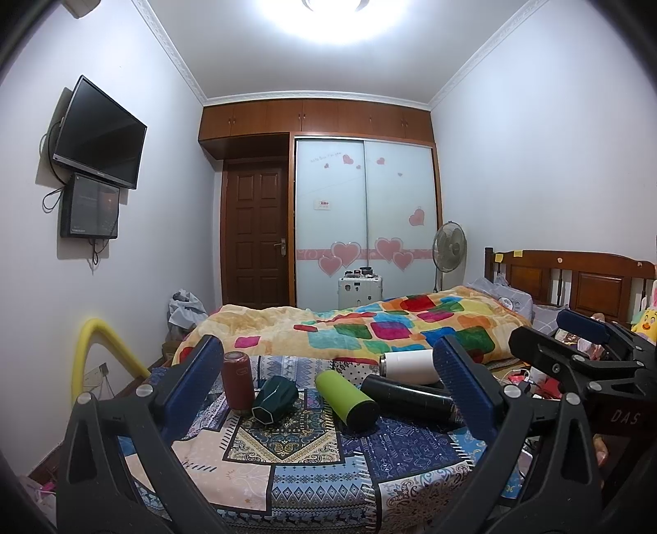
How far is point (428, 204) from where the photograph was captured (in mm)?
2447

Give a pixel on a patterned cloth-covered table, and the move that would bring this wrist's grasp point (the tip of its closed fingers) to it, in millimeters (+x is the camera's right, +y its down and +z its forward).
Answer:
[287, 460], offset (-63, 261, 162)

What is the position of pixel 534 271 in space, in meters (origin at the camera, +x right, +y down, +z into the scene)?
(1.269, 0.046, 1.185)

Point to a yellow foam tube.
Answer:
(95, 325)

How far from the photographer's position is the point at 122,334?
1.077 meters

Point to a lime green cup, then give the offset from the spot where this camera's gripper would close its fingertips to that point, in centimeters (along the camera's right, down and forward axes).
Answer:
(346,400), offset (3.0, 20.0, 25.9)

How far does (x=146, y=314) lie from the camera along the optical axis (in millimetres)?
1383

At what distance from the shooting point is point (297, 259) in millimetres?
2397

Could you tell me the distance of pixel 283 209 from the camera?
2933 mm

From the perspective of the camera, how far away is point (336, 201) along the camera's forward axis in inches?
94.28

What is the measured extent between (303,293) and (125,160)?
6.247 feet

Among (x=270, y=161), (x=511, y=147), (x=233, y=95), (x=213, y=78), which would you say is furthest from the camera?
(x=270, y=161)

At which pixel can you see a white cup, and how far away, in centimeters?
(406, 365), 49.7 centimeters

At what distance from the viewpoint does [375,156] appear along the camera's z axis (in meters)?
2.386

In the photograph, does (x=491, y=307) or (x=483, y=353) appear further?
(x=491, y=307)

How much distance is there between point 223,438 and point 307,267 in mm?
2095

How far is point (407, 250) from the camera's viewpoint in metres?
2.446

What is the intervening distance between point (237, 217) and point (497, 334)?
9.415 feet

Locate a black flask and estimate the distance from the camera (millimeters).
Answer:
[406, 396], 394 millimeters

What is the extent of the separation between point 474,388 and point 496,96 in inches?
83.77

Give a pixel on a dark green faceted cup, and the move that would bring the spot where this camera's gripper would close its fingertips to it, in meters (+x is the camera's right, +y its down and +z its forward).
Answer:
(274, 398), offset (-0.100, 0.209, 0.274)

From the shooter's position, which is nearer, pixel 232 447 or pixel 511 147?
pixel 232 447

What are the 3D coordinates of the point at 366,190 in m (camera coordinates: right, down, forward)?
(0.358, -0.728, 2.401)
